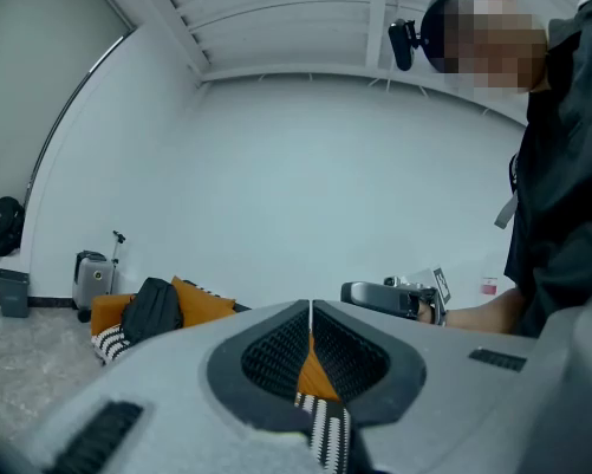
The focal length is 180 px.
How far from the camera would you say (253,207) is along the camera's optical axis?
1.265m

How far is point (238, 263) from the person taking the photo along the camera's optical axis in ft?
4.007

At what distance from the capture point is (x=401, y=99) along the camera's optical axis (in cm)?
112.1

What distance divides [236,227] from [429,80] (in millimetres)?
1957

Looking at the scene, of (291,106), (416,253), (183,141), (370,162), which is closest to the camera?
(416,253)

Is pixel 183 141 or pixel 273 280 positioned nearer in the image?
pixel 273 280

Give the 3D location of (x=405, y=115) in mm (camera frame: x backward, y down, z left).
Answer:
(-1103, -988, -902)

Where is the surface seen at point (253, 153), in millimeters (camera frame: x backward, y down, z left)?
(-1339, -677, 356)

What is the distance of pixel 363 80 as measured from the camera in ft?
4.003

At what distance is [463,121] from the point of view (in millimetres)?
965

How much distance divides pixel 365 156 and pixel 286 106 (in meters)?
0.860

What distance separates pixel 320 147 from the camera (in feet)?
4.030

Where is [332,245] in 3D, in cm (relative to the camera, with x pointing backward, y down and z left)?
(-111.9, 5.5, -23.2)

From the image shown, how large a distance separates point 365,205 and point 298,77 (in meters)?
1.482

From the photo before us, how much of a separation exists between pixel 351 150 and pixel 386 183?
360 millimetres

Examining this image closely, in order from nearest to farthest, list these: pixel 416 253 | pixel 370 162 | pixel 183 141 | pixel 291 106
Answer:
pixel 416 253
pixel 370 162
pixel 291 106
pixel 183 141

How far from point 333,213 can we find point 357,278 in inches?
17.46

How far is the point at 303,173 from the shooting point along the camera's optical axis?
1.230 meters

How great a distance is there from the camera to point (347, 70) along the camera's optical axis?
3.594ft

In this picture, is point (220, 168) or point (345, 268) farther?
point (220, 168)

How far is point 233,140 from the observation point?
55.16 inches

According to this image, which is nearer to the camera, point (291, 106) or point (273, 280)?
point (273, 280)

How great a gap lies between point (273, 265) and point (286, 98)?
1469 mm
